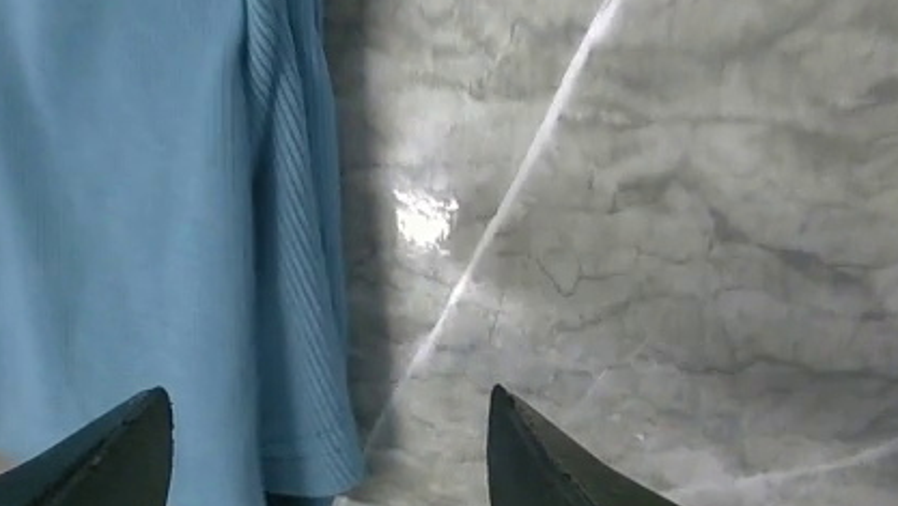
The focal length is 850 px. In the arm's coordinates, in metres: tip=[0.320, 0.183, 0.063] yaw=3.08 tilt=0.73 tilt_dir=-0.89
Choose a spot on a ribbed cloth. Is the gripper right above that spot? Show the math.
Ribbed cloth: at (29, 9)
Going straight down, the gripper lands at: (446, 325)
Gap right in the image: about -0.087 m
Gap up in the image: about 0.067 m
Image right, in the arm's axes = (cos(yaw), sin(yaw)) = (cos(3.08), sin(3.08)) = (-0.998, 0.062)
Image up, in the arm's axes = (-sin(yaw), cos(yaw)) = (-0.062, -0.998)
Move = gap right * image right + gap up * image up = -0.087 * (-0.998, 0.062) + 0.067 * (-0.062, -0.998) = (0.083, -0.072) m
Goal = tip + move = (0.320, 0.183) + (0.083, -0.072) = (0.403, 0.111) m
Length of the move = sqrt(0.083^2 + (-0.072)^2) = 0.110 m
Lined up (within 0.02 m)? 0.110 >= 0.02, so no
